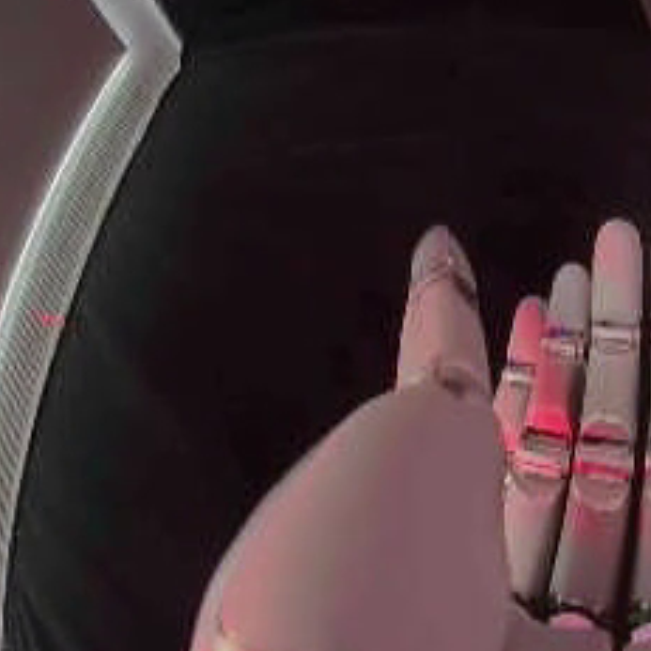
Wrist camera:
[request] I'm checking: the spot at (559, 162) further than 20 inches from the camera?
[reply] Yes.
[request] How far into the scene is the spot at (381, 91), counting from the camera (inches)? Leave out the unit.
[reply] 36.5
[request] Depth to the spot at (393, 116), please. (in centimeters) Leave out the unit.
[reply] 87.9
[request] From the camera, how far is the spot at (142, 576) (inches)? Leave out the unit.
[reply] 28.9
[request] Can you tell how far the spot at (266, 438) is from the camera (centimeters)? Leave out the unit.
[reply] 72.2
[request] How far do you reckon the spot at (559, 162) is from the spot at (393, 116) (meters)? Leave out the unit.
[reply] 0.401
